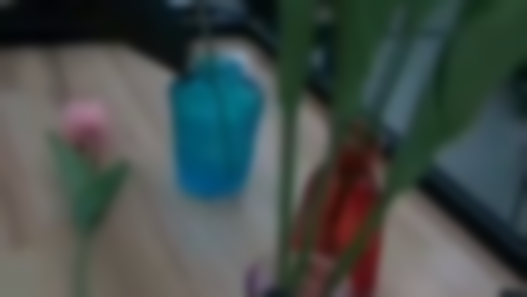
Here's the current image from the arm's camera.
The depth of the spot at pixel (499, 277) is 42 cm.
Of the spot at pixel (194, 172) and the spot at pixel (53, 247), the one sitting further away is the spot at pixel (194, 172).
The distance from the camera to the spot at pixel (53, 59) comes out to 65 cm.
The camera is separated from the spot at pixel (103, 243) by 41 cm.
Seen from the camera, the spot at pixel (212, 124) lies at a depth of 45 cm.
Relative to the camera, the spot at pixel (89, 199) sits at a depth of 44 cm.
